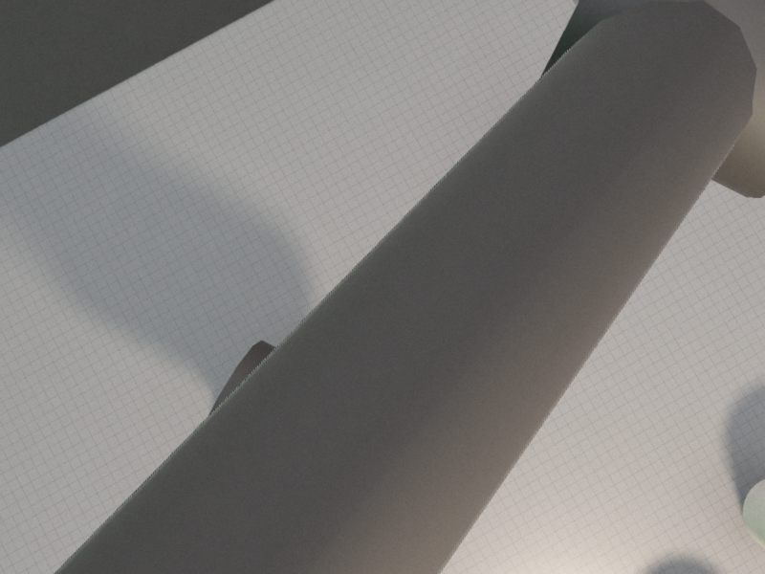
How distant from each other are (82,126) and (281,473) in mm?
599

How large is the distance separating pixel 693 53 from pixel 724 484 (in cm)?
47.5

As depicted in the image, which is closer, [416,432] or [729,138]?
[416,432]

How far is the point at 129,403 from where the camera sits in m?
0.716

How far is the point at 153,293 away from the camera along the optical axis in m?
0.725

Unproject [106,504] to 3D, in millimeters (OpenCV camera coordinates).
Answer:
(-210, 166, 709)

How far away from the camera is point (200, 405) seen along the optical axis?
0.716m

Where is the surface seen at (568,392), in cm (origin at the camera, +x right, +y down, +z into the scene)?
(14.3, 8.1, 71.4)

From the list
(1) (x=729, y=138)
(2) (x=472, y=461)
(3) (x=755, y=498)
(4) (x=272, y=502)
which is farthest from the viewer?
(3) (x=755, y=498)

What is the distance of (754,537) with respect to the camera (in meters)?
0.684

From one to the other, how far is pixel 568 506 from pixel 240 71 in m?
0.425

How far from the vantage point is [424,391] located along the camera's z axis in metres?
0.225

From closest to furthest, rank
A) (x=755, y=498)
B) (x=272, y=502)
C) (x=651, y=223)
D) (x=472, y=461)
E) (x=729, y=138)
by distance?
1. (x=272, y=502)
2. (x=472, y=461)
3. (x=651, y=223)
4. (x=729, y=138)
5. (x=755, y=498)

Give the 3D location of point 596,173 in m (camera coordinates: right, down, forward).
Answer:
(0.064, -0.034, 0.278)

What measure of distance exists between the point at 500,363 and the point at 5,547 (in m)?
0.592

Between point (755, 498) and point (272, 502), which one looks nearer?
point (272, 502)

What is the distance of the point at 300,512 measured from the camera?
20.2 centimetres

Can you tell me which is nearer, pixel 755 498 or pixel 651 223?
pixel 651 223

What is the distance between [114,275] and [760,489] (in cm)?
51.4

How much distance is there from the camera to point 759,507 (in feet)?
2.170

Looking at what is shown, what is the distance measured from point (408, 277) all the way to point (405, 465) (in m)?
0.053

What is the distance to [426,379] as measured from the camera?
0.744 ft

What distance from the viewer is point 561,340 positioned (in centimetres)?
25.4
